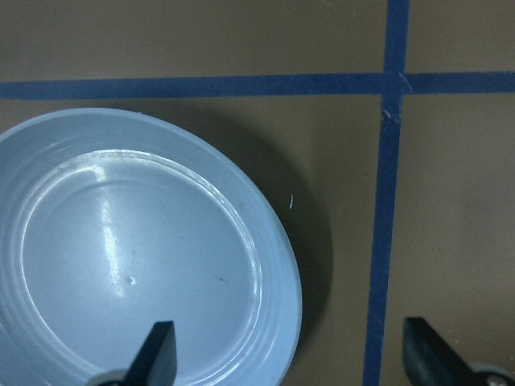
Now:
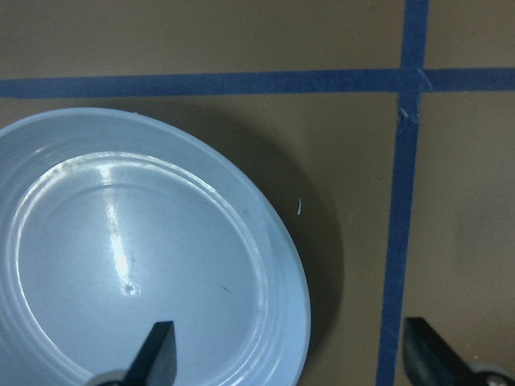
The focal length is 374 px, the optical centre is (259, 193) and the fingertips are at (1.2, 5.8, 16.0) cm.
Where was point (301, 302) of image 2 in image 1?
[293, 290]
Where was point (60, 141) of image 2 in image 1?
[66, 140]
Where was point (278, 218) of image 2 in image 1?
[273, 211]
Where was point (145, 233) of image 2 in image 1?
[145, 227]
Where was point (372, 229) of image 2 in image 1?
[358, 221]
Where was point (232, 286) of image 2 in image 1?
[228, 277]
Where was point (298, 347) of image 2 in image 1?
[291, 333]
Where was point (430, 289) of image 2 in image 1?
[414, 278]
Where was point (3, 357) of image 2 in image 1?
[6, 348]
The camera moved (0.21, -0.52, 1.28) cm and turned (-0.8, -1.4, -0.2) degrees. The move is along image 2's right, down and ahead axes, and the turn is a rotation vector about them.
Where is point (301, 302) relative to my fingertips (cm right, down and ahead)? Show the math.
Match in image 1: (293, 290)
Lens distortion: small
Without the rotation = (293, 290) rotated by (0.8, 1.4, 0.2) degrees = (302, 285)
Shift in y = 285 - 302 = -17 px
Pixels from centre = 285 - 193 = 92 px
Depth = (focal length · move down - pixels from centre · move ahead) / shift = (374 · (-0.52) - 92 · 1.28) / (-17) = (-194.48 - 117.76) / (-17) = -312.24 / (-17) = 18.4 cm
Right of the camera = (x - centre x) · depth / focal length = (301 - 259) · 18.4 / 374 = 2.1 cm
Down from the camera = (y - centre y) · depth / focal length = (302 - 193) · 18.4 / 374 = 5.4 cm
From the fingertips = (right, down, depth) - fingertips = (2.1, 5.4, 18.4) - (1.2, 5.8, 16.0) = (0.9, -0.4, 2.4) cm
Would the fingertips close on that exact spot? no
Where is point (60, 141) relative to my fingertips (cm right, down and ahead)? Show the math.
Match in image 1: (66, 140)
Lens distortion: small
Without the rotation = (66, 140) rotated by (0.8, 1.4, 0.2) degrees = (77, 135)
Shift in x = 77 - 60 = 17 px
Pixels from centre = 77 - 259 = -182 px
Depth = (focal length · move right - pixels from centre · move ahead) / shift = (374 · 0.21 - (-182) · 1.28) / 17 = (78.54 - (-232.96)) / 17 = 311.5 / 17 = 18.3 cm
Right of the camera = (x - centre x) · depth / focal length = (60 - 259) · 18.3 / 374 = -9.7 cm
Down from the camera = (y - centre y) · depth / focal length = (141 - 193) · 18.3 / 374 = -2.5 cm
From the fingertips = (right, down, depth) - fingertips = (-9.7, -2.5, 18.3) - (1.2, 5.8, 16.0) = (-10.9, -8.3, 2.3) cm
Would the fingertips close on that exact spot? no
